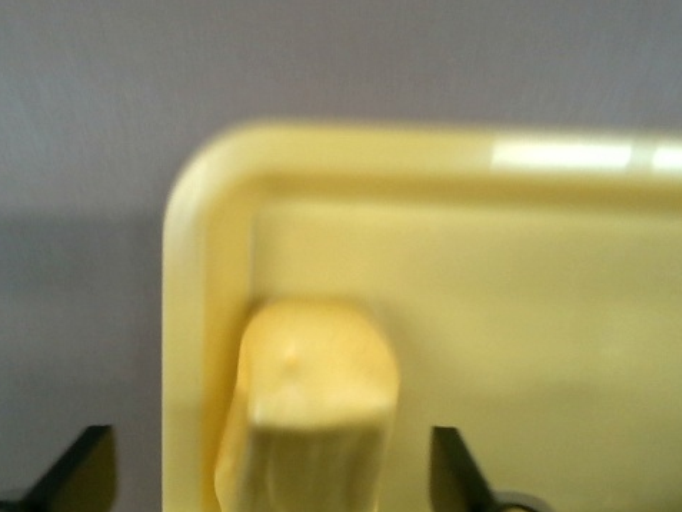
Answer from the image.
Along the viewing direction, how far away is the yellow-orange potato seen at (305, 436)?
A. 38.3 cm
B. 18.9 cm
B
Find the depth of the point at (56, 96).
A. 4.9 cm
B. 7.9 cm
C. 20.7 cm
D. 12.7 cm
C
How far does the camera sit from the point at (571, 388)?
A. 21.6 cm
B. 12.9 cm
A
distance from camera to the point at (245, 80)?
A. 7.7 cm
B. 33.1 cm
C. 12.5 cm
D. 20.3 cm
D
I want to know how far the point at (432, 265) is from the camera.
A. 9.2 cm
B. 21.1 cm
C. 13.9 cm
B
